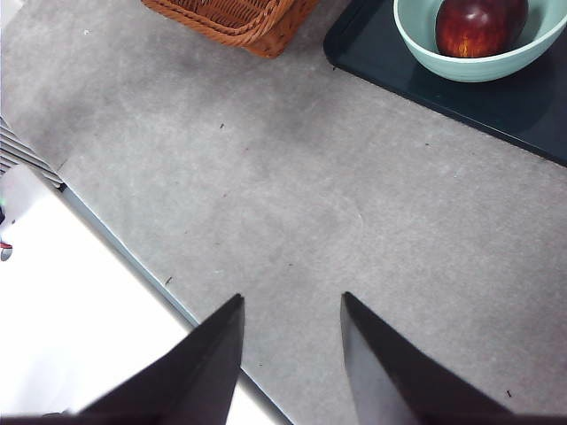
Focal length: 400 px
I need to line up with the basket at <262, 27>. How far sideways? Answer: 2.4 cm left.
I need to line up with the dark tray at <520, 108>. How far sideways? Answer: 16.7 cm right.
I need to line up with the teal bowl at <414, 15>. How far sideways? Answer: 9.5 cm right.
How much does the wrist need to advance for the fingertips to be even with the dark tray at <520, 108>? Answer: That'd be 19.6 cm.
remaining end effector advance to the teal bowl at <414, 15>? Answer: 24.1 cm in the pointing direction.
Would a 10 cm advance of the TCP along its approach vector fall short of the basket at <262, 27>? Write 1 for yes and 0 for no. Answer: 1
